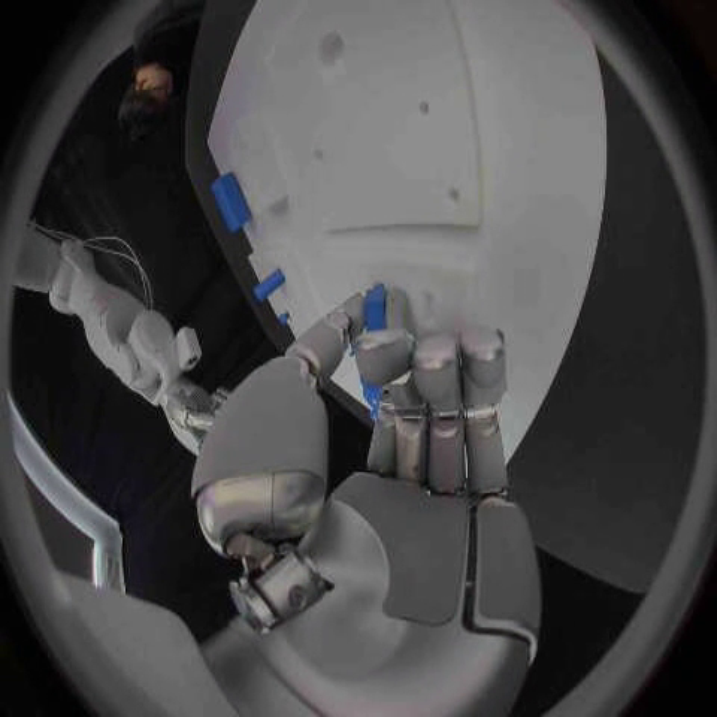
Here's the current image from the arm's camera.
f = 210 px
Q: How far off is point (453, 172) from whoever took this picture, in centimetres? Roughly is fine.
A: 7 cm
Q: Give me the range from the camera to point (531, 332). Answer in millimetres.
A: 88 mm
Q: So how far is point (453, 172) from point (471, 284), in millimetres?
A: 44 mm
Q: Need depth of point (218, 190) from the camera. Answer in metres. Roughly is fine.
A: 0.17 m
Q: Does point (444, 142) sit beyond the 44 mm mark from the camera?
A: yes
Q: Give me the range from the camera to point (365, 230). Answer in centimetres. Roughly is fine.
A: 12 cm
